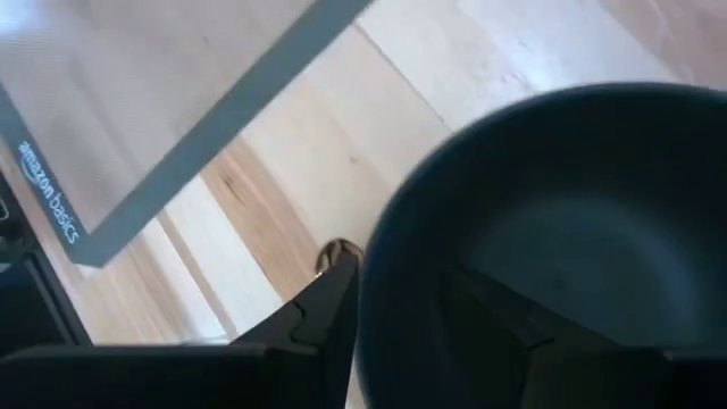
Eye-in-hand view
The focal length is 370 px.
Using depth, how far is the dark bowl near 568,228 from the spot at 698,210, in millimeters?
The straight-line distance between the dark bowl near 568,228 and the spot at 698,210 is 44 mm.
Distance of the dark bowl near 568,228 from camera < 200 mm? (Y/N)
Y.
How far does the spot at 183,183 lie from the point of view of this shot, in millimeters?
The distance from the camera to the spot at 183,183 comes out to 244 mm.
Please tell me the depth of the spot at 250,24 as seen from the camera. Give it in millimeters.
The image puts the spot at 250,24 at a depth of 230 mm.
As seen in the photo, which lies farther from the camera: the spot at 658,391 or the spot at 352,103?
In this photo, of the spot at 658,391 and the spot at 352,103, the more distant one is the spot at 352,103.
